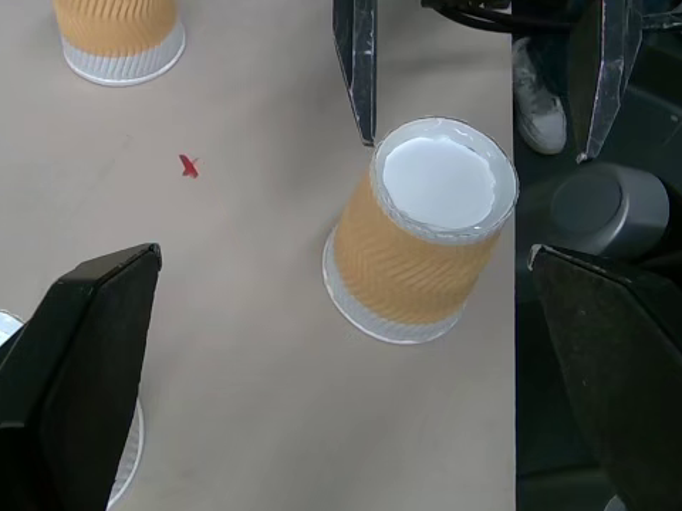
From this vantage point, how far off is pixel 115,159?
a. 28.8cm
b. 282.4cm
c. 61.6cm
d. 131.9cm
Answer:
a
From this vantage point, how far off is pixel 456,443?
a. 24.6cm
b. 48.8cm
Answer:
a
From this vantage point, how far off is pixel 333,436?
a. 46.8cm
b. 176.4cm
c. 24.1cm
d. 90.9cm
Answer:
c
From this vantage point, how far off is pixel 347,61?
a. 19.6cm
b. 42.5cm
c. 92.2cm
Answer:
a
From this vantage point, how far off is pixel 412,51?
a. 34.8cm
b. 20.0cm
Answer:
a
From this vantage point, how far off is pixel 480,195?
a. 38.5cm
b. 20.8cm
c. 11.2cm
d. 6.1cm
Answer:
b
